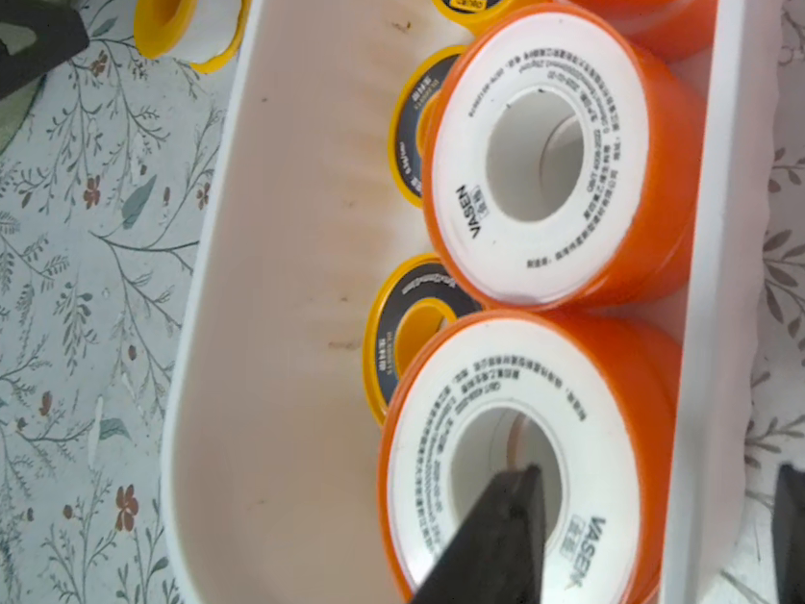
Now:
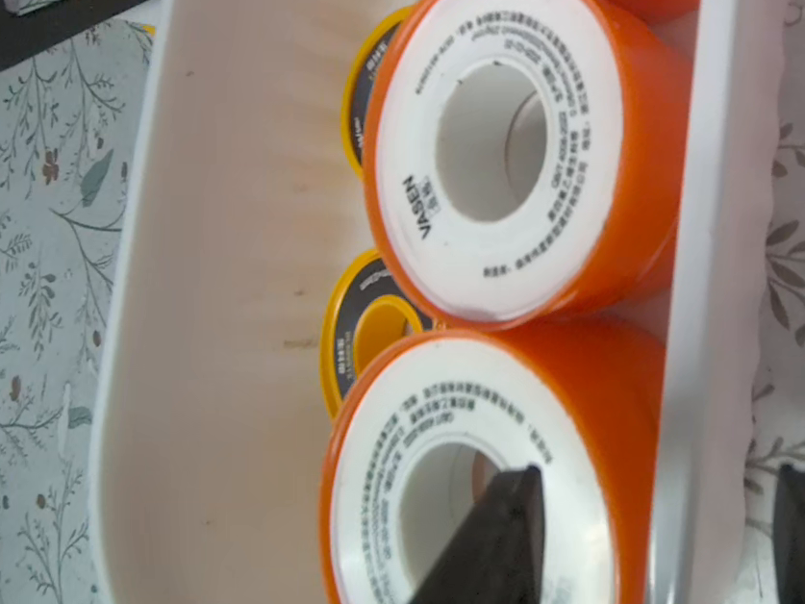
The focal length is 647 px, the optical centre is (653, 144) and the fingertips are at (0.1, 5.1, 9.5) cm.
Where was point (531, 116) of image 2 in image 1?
[564, 137]
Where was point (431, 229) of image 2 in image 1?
[480, 230]
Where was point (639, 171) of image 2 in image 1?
[660, 179]
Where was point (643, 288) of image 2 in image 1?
[661, 282]
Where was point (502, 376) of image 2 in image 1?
[544, 349]
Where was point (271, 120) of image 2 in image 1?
[328, 143]
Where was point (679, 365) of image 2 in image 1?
[694, 344]
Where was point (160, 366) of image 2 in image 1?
[226, 358]
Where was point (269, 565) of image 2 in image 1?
[317, 540]
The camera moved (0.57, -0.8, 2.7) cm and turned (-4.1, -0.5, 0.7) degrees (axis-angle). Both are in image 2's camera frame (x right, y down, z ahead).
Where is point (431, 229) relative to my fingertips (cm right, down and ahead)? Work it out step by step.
Match in image 1: (480, 230)
Lens distortion: small
Corrected for the turn = (480, 230) rotated by (4.1, 0.5, -0.7) degrees = (488, 185)
Shift in x = 488 - 431 = 57 px
Pixels from centre = 488 - 653 = -165 px
Depth = (focal length × move right - pixels from centre × move ahead) / shift = (647 × 0.57 - (-165) × 2.7) / 57 = (368.79 - (-445.5)) / 57 = 814.29 / 57 = 14.3 cm
Right of the camera ≈ -4.9 cm
Down from the camera ≈ 1.7 cm
From the fingertips = (right, down, depth) - fingertips = (-4.9, 1.7, 14.3) - (0.1, 5.1, 9.5) = (-5.0, -3.4, 4.8) cm
Between the fingers? no
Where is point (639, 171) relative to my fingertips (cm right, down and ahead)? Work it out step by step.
Match in image 1: (660, 179)
Lens distortion: small
Corrected for the turn = (660, 179) rotated by (4.1, 0.5, -0.7) degrees = (666, 133)
Shift in y = 133 - 171 = -38 px
Pixels from centre = 133 - 144 = -11 px
Depth = (focal length × move down - pixels from centre × move ahead) / shift = (647 × (-0.8) - (-11) × 2.7) / (-38) = (-517.6 - (-29.7)) / (-38) = -487.9 / (-38) = 12.8 cm
Right of the camera = (x - centre x) × depth / focal length = (639 - 653) × 12.8 / 647 = -0.3 cm
Down from the camera = (y - centre y) × depth / focal length = (171 - 144) × 12.8 / 647 = 0.5 cm
From the fingertips = (right, down, depth) - fingertips = (-0.3, 0.5, 12.8) - (0.1, 5.1, 9.5) = (-0.4, -4.6, 3.3) cm
Between the fingers? no
